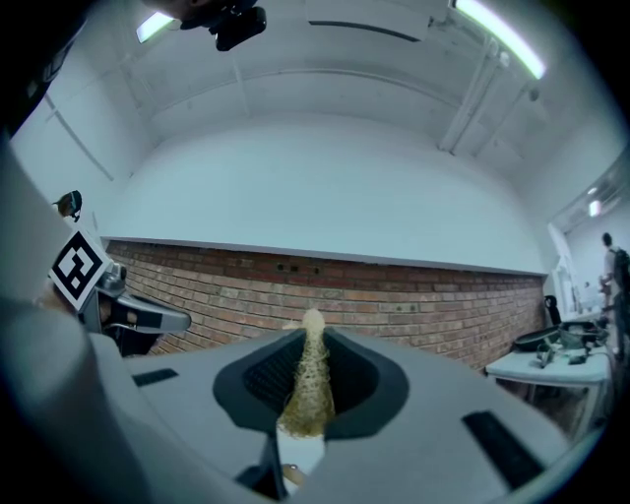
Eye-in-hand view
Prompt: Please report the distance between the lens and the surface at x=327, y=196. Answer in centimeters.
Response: about 79.8 centimeters

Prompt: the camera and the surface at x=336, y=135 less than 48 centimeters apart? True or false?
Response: false

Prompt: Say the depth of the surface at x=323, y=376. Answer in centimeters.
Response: about 8.8 centimeters

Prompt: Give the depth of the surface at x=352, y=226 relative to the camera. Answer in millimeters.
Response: about 723 millimeters

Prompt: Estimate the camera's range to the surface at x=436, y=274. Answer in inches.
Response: about 30.3 inches

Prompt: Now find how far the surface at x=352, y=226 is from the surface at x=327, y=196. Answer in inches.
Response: about 9.3 inches

